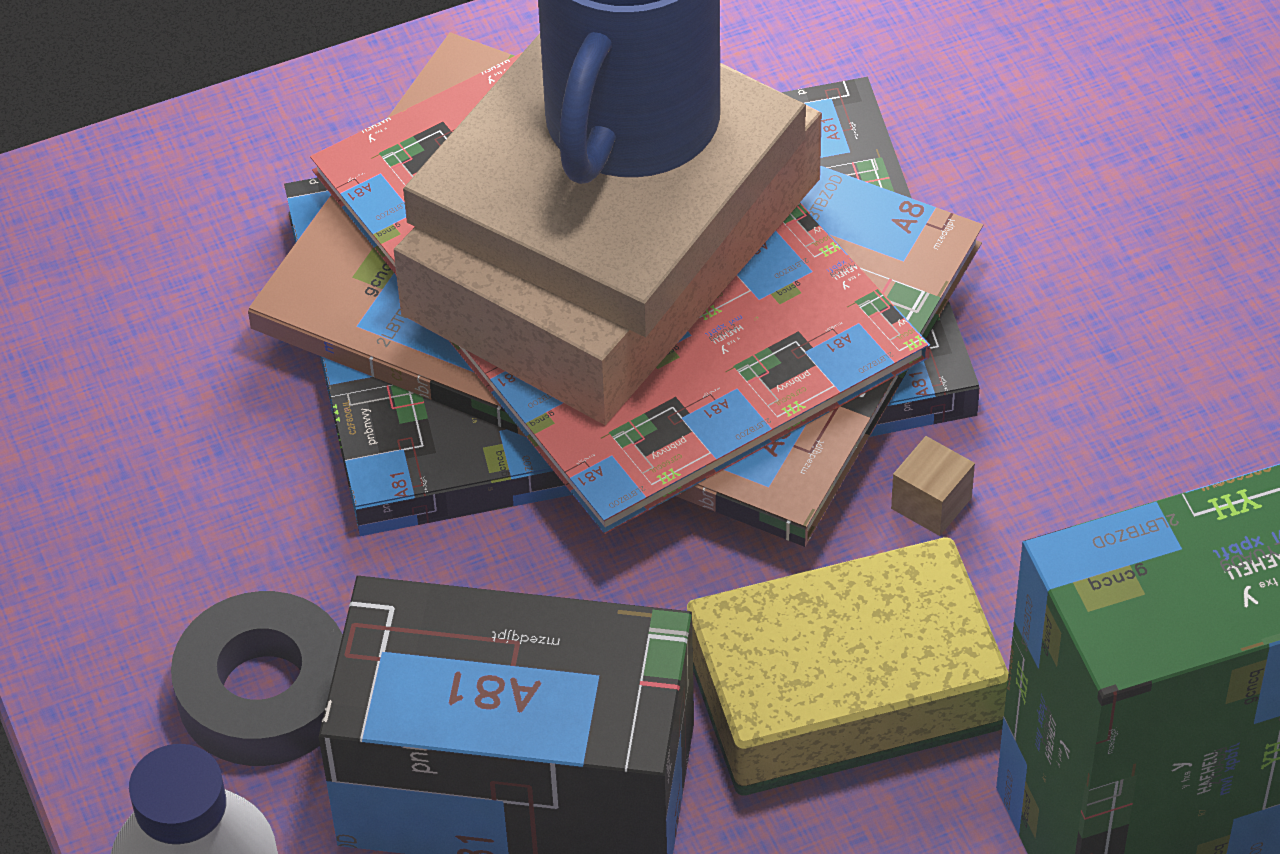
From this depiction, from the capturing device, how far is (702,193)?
4.513 ft

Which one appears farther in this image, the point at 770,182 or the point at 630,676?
the point at 770,182

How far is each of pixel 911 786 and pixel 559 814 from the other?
13.9 centimetres

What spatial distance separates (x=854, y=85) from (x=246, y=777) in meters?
0.404

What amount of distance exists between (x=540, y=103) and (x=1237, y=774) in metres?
0.383

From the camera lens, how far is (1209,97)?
1.539 metres

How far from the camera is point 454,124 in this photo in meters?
1.485

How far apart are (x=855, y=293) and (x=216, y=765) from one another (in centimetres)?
37.8

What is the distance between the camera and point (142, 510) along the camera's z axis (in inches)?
55.89

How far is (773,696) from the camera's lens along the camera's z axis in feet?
4.325

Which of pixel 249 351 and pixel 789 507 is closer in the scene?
pixel 789 507

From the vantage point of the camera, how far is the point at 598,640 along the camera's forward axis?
128.6cm

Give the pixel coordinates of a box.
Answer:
(506,722)

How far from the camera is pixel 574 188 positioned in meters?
1.378

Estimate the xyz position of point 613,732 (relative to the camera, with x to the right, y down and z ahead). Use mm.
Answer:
(-9, 107, 1263)

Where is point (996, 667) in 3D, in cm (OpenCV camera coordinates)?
(13.1, 8.8, 132.4)

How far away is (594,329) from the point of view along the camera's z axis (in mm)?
1364

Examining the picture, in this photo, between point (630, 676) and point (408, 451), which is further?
point (408, 451)
